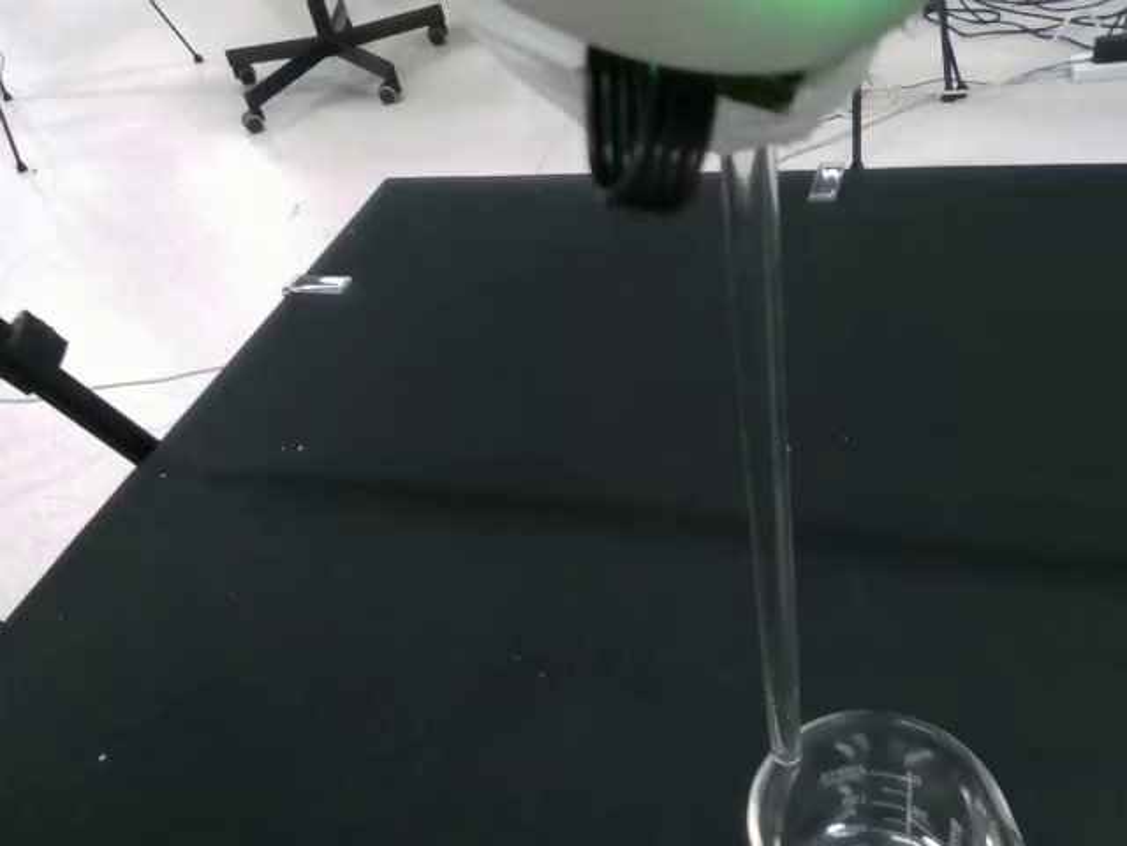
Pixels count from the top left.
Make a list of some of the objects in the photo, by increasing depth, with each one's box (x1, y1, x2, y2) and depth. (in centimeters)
- clear glass beaker: [748, 712, 1023, 846]; 32.8 cm
- black tripod: [0, 312, 158, 464]; 61.4 cm
- black tripod: [932, 0, 969, 102]; 224.9 cm
- black office chair base: [225, 0, 447, 134]; 290.8 cm

